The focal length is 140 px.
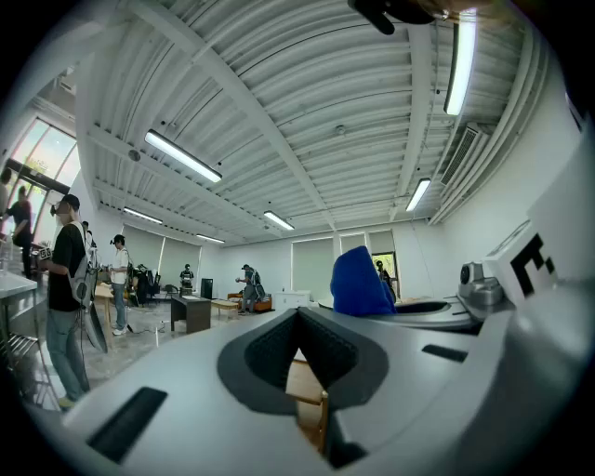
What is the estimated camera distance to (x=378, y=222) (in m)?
3.885

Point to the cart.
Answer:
[302,391]

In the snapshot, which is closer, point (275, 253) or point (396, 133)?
point (396, 133)

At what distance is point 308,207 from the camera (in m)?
3.510

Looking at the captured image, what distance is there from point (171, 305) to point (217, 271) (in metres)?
3.815

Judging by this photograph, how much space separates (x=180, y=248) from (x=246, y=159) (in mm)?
5046

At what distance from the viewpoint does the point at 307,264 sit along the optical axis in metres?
4.770

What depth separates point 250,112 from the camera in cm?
114.2

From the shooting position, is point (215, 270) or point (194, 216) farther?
point (215, 270)

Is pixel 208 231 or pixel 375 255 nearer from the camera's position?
pixel 375 255

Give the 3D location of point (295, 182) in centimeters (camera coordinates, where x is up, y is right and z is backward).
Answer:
(108.1, -2.8, -256.3)

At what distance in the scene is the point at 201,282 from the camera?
16.840ft

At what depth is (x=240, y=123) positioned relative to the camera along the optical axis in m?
1.382

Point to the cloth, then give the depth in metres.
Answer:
(358, 284), 0.127 metres

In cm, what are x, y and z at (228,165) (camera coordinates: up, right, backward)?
(122.4, -113.4, -205.0)

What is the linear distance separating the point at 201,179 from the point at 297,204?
7.045 ft

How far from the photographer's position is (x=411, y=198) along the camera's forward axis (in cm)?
233.0

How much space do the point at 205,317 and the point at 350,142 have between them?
3.640 metres

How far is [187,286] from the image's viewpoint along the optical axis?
4.147m
